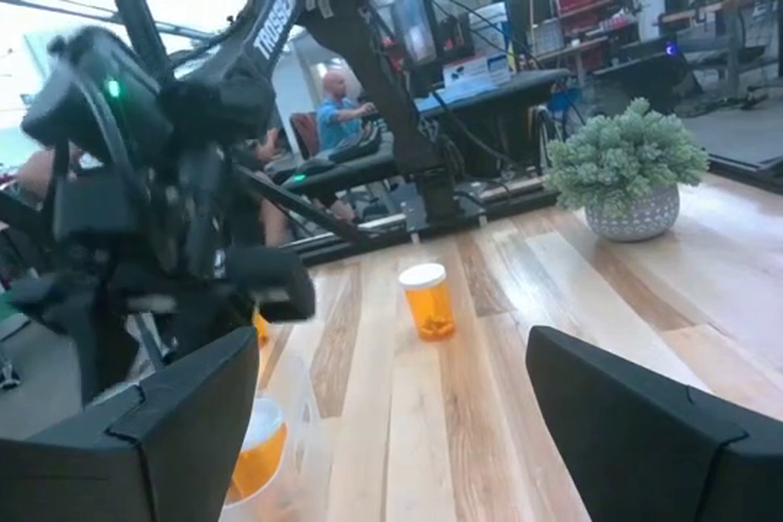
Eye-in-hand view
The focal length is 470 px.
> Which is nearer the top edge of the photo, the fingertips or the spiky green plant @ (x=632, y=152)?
the spiky green plant @ (x=632, y=152)
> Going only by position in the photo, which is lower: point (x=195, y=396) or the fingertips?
point (x=195, y=396)
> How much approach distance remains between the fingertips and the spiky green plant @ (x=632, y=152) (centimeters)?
36.6 centimeters
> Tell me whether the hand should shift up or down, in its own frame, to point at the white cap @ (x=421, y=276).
down
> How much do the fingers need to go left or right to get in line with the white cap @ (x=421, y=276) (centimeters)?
5.7 centimeters to the right
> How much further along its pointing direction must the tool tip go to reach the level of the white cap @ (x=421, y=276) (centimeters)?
32.5 centimeters
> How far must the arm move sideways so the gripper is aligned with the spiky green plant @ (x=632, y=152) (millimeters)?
262 millimeters to the right
